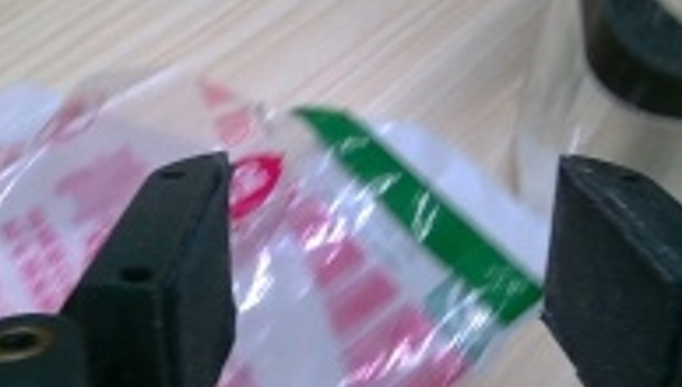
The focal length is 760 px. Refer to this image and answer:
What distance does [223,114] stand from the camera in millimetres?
194

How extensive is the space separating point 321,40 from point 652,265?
19.6 centimetres

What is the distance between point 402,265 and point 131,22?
149 millimetres

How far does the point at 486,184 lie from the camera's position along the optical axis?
6.79 inches

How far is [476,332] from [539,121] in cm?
8.5

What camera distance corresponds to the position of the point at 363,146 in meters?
0.189

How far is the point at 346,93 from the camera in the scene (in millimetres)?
250

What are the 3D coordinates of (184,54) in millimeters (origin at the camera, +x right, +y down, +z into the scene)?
(-52, -46, 256)

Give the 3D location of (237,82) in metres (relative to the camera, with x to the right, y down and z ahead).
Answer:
(-0.034, -0.036, 0.250)

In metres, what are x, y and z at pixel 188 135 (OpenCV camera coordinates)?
(-0.037, -0.014, 0.187)

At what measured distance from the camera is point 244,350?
162mm

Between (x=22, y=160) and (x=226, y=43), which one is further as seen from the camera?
(x=226, y=43)

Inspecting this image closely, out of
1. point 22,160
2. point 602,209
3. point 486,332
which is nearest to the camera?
point 602,209

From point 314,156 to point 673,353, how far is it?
0.121m

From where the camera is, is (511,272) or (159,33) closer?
(511,272)

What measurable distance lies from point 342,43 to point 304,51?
14 mm

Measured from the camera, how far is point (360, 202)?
0.586ft

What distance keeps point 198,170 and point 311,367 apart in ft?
0.219

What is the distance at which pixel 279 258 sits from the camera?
0.173 m

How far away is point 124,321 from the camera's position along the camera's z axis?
75mm

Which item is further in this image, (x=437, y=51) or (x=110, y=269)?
(x=437, y=51)

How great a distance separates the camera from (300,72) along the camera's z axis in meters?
0.254

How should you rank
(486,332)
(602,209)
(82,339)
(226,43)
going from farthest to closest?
(226,43)
(486,332)
(602,209)
(82,339)
